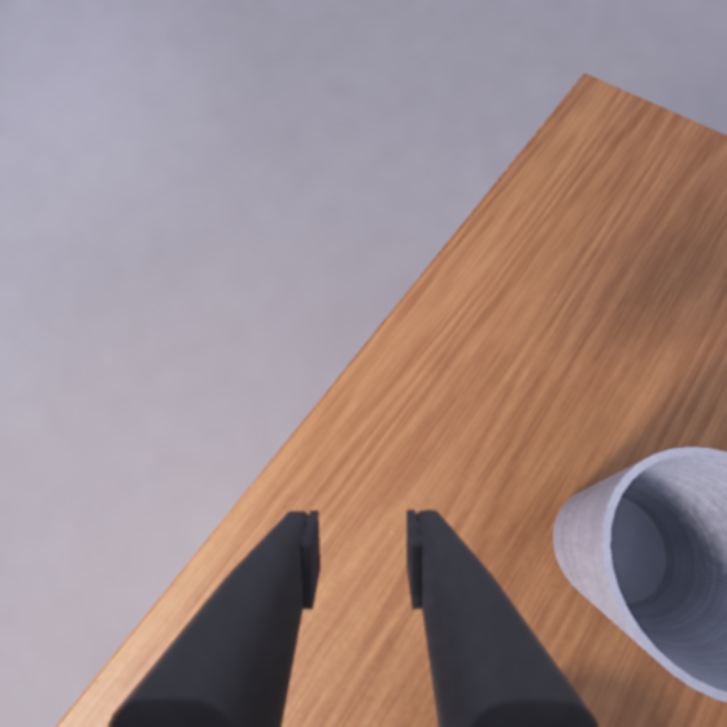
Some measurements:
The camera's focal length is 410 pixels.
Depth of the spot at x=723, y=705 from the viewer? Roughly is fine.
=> Approx. 197 millimeters
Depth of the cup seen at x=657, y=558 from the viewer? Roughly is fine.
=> Approx. 216 millimeters
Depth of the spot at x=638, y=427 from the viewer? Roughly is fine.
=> Approx. 243 millimeters
